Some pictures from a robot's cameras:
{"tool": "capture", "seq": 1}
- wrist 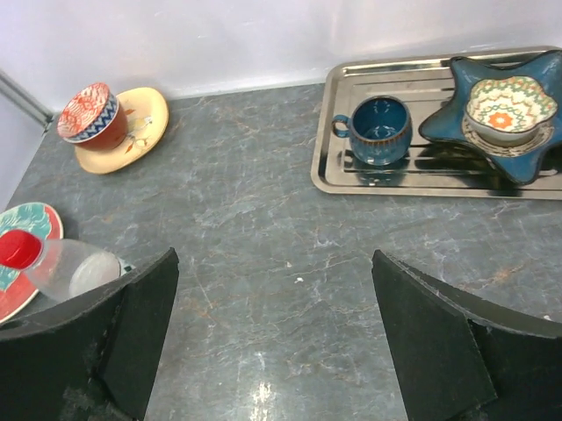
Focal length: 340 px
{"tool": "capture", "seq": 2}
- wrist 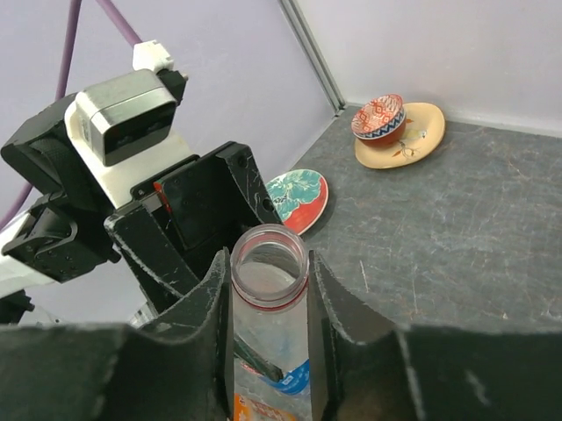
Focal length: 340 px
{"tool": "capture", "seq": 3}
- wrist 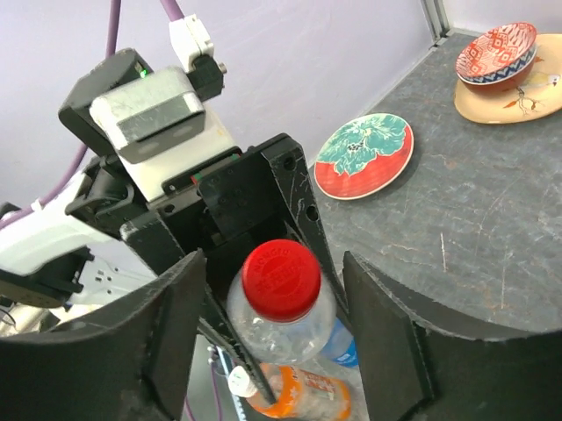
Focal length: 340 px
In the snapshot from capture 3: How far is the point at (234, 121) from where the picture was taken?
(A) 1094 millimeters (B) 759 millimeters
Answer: (B)
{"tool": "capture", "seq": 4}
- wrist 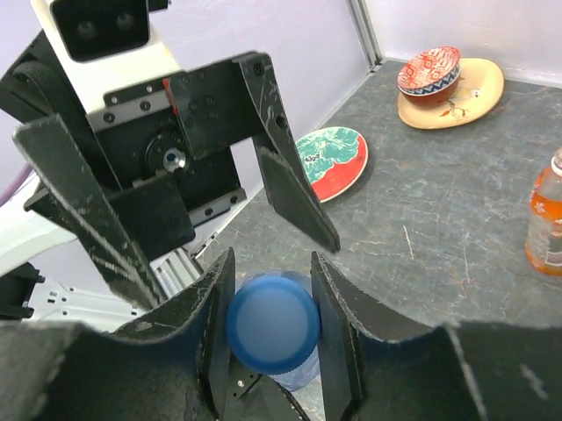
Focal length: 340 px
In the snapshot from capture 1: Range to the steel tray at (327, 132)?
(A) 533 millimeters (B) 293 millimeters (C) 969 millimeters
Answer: (A)
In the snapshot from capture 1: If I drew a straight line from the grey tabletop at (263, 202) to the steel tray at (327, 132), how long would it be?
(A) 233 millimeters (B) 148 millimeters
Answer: (B)
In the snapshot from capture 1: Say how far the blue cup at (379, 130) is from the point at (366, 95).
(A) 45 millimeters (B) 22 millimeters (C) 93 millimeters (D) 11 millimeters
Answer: (C)
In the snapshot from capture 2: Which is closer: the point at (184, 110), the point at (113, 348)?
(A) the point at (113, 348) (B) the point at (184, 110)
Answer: (A)
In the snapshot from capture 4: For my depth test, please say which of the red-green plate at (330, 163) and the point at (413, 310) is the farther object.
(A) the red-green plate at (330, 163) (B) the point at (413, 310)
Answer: (A)
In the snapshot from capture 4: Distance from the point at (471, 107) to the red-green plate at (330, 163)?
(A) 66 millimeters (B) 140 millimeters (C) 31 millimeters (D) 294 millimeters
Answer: (D)
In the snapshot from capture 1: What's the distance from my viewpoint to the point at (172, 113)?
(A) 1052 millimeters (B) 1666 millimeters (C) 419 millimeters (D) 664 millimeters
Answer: (D)
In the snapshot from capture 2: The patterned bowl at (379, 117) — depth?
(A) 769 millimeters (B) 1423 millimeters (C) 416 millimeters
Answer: (A)
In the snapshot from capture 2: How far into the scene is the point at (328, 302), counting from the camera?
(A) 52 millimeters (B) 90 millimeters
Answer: (B)
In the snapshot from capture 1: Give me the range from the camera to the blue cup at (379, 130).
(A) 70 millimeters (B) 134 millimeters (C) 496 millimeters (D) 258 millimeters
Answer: (C)
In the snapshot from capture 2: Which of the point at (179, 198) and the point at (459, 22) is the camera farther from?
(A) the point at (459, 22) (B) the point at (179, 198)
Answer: (A)
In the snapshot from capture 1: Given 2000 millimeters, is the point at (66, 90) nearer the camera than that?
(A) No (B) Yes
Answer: (B)
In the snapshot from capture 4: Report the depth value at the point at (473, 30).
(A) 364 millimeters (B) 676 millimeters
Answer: (B)
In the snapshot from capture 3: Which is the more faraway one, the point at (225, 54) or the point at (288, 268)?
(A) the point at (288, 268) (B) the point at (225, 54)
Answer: (B)
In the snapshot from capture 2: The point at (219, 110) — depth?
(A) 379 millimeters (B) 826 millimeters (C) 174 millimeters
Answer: (B)
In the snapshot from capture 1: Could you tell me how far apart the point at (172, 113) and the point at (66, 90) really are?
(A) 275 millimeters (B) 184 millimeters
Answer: (A)
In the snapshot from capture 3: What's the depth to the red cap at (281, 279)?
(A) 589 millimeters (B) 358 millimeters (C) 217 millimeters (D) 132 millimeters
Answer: (D)
